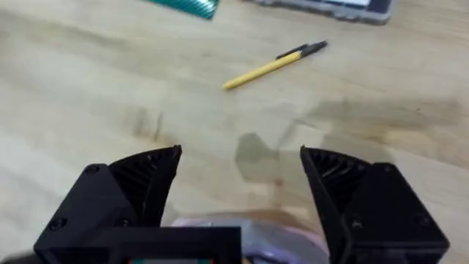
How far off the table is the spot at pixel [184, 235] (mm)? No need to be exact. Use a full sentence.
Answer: Relative to the table, the height of the spot at pixel [184, 235] is 287 millimeters.
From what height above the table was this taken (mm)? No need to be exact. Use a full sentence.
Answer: The lens's height over the table is 361 millimeters.
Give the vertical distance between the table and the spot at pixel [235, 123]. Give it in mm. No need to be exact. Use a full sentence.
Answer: The spot at pixel [235, 123] is 0 millimeters above the table.
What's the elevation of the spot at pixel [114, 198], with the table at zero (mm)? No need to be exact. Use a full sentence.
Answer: Relative to the table, the height of the spot at pixel [114, 198] is 280 millimeters.
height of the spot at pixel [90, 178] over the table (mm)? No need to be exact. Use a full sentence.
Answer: Relative to the table, the height of the spot at pixel [90, 178] is 275 millimeters.
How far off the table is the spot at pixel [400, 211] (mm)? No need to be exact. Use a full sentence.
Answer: Relative to the table, the height of the spot at pixel [400, 211] is 259 millimeters.
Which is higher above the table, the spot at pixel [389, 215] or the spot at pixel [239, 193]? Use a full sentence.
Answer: The one that's higher is the spot at pixel [389, 215].
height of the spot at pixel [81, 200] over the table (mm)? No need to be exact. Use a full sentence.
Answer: The spot at pixel [81, 200] is 284 millimeters above the table.
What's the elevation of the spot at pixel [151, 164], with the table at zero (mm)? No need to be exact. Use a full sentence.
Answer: The spot at pixel [151, 164] is 250 millimeters above the table.
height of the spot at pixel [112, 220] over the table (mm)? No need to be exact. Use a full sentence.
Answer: Relative to the table, the height of the spot at pixel [112, 220] is 288 millimeters.
